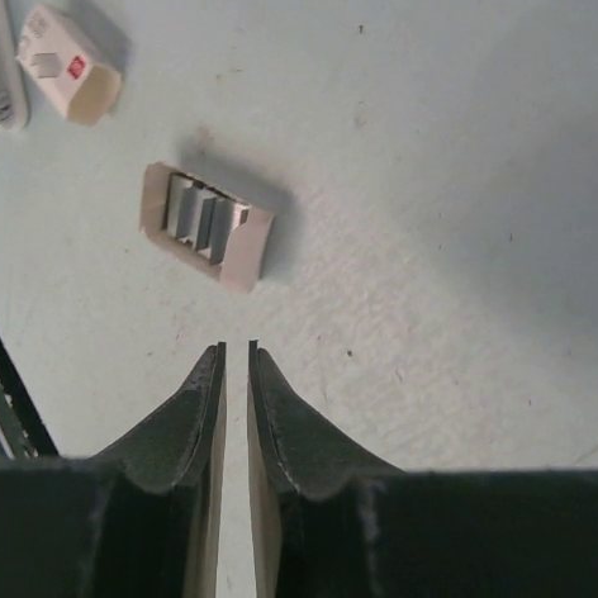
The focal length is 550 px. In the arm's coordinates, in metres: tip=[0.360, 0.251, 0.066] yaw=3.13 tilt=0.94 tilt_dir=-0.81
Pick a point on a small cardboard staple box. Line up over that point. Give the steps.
Small cardboard staple box: pixel (60, 56)
Where the gripper would land: (347, 311)
Gap right in the picture ~ -0.139 m
Gap up in the picture ~ 0.091 m
Picture right, in the arm's axes = (cos(yaw), sin(yaw)) = (cos(3.13), sin(3.13)) = (-1.000, 0.012)
Picture up, in the arm's axes = (-sin(yaw), cos(yaw)) = (-0.012, -1.000)
Move = gap right * picture right + gap up * picture up = -0.139 * (-1.000, 0.012) + 0.091 * (-0.012, -1.000) = (0.138, -0.093) m
Target = tip + move = (0.360, 0.251) + (0.138, -0.093) = (0.498, 0.158) m
Distance to move = sqrt(0.138**2 + (-0.093)**2) = 0.166 m
Lined up before moving (within 0.02 m)? 0.166 >= 0.02, so no
